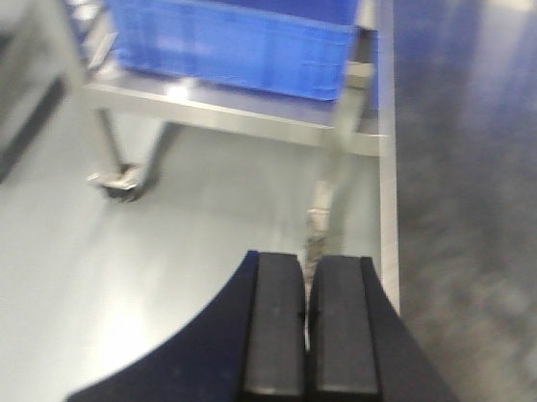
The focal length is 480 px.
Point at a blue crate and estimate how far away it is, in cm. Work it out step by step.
Pixel: (264, 31)
Opposite edges: (117, 36), (353, 36)
Span in the image = 353 - 117 = 236 px
Real span: about 39.9 cm
Distance = focal length * real span / span in the image = 480 * 39.9 / 236 = 81.2 cm
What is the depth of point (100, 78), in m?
0.84
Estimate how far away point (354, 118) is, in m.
0.83
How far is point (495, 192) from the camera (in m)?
0.30
